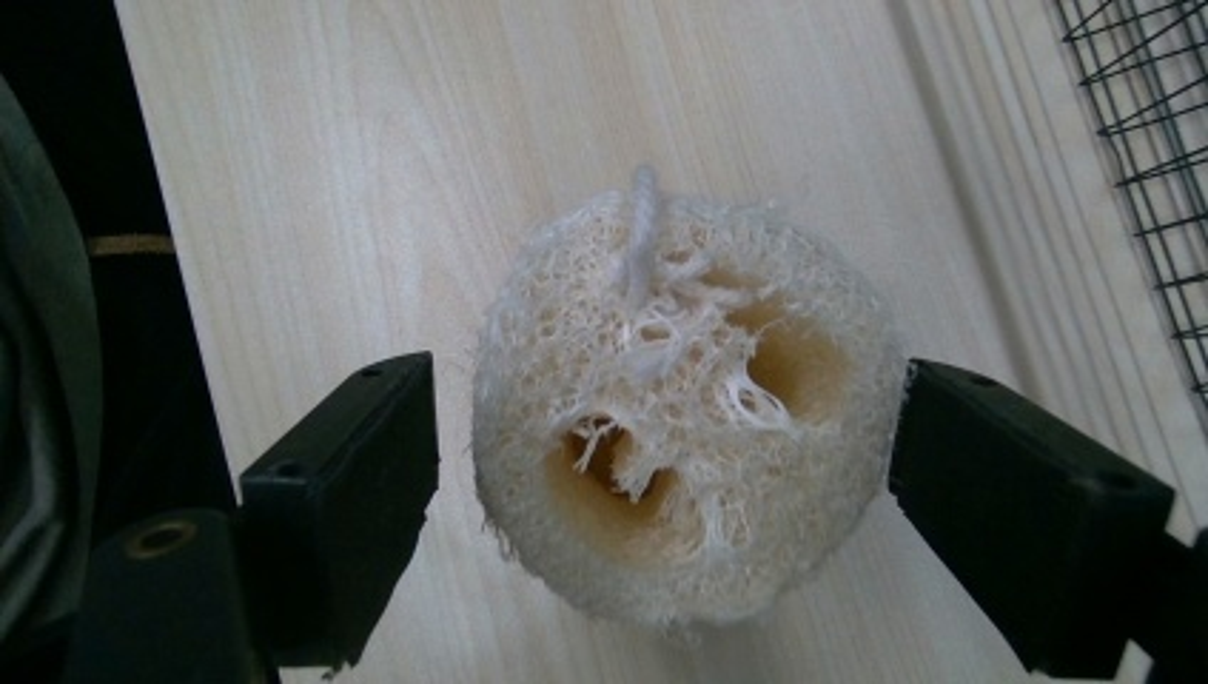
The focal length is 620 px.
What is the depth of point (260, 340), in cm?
17.1
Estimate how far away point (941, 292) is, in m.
0.158
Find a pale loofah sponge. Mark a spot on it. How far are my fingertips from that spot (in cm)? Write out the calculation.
Where the fingertips would meet: pixel (651, 377), depth ~ 11.2 cm
Pale loofah sponge: pixel (690, 377), depth ~ 8.4 cm
Ahead = object depth - fingertip depth = 8.4 - 11.2 = -2.8 cm
Right of the fingertips ~ 0.3 cm
Down from the fingertips ~ -0.2 cm
Distance = sqrt(ahead**2 + right**2 + down**2) = sqrt((-2.8)**2 + 0.3**2 + (-0.2)**2) = 2.8 cm
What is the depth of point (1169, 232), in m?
0.154
